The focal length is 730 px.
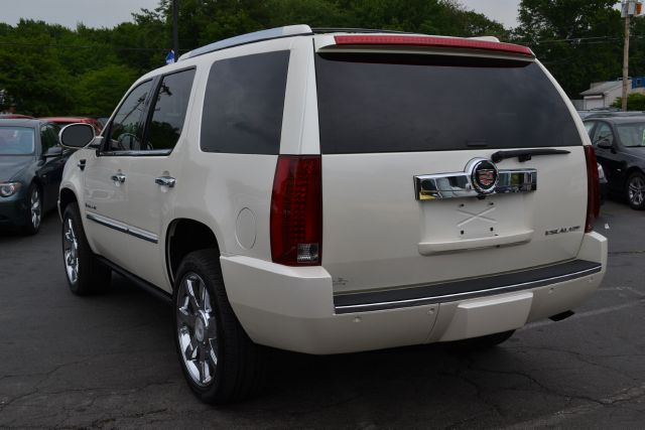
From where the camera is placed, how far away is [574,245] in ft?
12.6

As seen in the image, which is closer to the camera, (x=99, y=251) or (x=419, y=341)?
(x=419, y=341)

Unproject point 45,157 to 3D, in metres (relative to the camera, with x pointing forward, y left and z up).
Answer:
(10.48, 3.98, 0.83)

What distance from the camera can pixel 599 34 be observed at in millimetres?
75500

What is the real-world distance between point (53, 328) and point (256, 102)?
9.26 ft

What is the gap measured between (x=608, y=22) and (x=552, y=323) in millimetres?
77684

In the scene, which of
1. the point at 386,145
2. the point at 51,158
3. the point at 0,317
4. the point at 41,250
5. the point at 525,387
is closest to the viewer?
the point at 386,145

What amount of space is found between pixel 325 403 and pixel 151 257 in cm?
143

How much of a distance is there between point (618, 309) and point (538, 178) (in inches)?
105

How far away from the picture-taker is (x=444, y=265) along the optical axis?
338 centimetres

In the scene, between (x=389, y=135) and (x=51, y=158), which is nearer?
(x=389, y=135)

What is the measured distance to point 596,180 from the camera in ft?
12.7

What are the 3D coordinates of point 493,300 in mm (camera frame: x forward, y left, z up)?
(3346, -784, -393)

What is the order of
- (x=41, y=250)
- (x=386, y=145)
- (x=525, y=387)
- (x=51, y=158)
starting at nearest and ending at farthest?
1. (x=386, y=145)
2. (x=525, y=387)
3. (x=41, y=250)
4. (x=51, y=158)

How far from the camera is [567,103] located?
3967mm

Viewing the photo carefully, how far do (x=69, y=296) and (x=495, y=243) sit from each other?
4207 millimetres

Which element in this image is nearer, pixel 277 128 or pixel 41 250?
pixel 277 128

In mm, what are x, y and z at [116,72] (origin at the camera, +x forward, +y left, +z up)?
(49375, 13960, 9694)

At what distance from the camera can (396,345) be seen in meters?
3.29

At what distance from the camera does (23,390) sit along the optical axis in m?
4.07

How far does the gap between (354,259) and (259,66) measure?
3.57 ft

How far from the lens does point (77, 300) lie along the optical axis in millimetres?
6188

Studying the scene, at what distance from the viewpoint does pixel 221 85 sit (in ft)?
12.7
